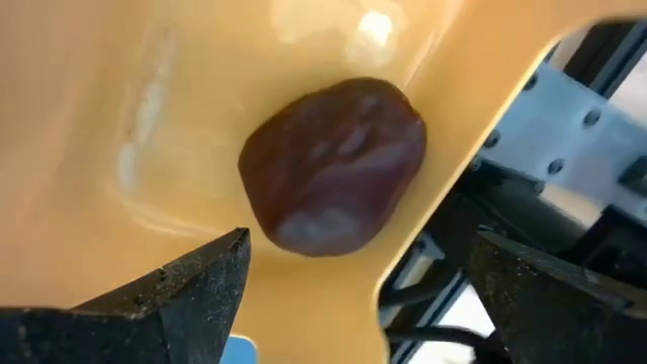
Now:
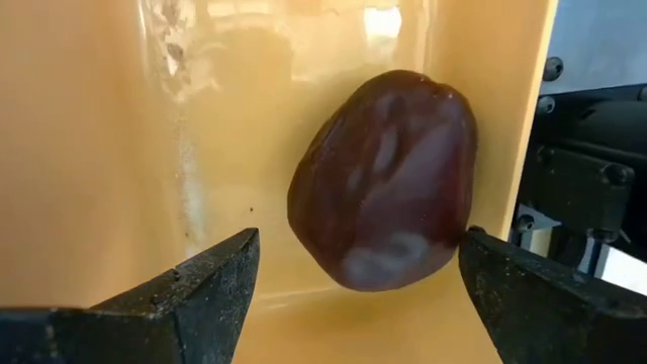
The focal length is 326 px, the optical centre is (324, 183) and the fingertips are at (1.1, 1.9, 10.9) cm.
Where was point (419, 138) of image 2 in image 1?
[383, 142]
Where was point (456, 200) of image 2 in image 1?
[387, 203]
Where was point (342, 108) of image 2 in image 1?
[330, 89]
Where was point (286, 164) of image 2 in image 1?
[258, 112]
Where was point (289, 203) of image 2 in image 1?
[246, 147]
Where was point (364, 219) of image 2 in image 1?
[313, 188]
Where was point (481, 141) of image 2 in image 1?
[424, 165]
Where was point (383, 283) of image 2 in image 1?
[299, 244]
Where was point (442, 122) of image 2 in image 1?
[405, 139]
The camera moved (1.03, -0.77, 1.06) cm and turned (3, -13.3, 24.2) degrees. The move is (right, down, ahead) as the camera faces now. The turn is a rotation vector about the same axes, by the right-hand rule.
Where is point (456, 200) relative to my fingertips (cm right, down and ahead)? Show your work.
Match in image 1: (387, 203)
Lens distortion: small
Without the rotation = (387, 203) rotated by (-3, 13.3, -24.2) degrees = (475, 175)
Shift in y = 175 − 200 = -25 px
Pixels from centre = 175 − 183 = -8 px
Depth = (focal length × move down − pixels from centre × move ahead) / shift = (326 × (-0.77) − (-8) × 1.06) / (-25) = (-251.02 − (-8.48)) / (-25) = -242.54 / (-25) = 9.7 cm
Right of the camera = (x − centre x) × depth / focal length = (456 − 324) × 9.7 / 326 = 3.9 cm
Down from the camera = (y − centre y) × depth / focal length = (200 − 183) × 9.7 / 326 = 0.5 cm
Offset = (right, down, depth) − fingertips = (3.9, 0.5, 9.7) − (1.1, 1.9, 10.9) = (2.8, -1.4, -1.2) cm
Between the fingers? maybe
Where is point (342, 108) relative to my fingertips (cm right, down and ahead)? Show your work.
Match in image 1: (330, 89)
Lens distortion: small
Without the rotation = (330, 89) rotated by (-3, 13.3, -24.2) degrees = (368, 95)
Shift in x = 368 − 342 = 26 px
Pixels from centre = 368 − 324 = 44 px
Depth = (focal length × move right − pixels from centre × move ahead) / shift = (326 × 1.03 − 44 × 1.06) / 26 = (335.78 − 46.64) / 26 = 289.14 / 26 = 11.1 cm
Right of the camera = (x − centre x) × depth / focal length = (342 − 324) × 11.1 / 326 = 0.6 cm
Down from the camera = (y − centre y) × depth / focal length = (108 − 183) × 11.1 / 326 = -2.6 cm
Offset = (right, down, depth) − fingertips = (0.6, -2.6, 11.1) − (1.1, 1.9, 10.9) = (-0.5, -4.5, 0.2) cm
Between the fingers? no
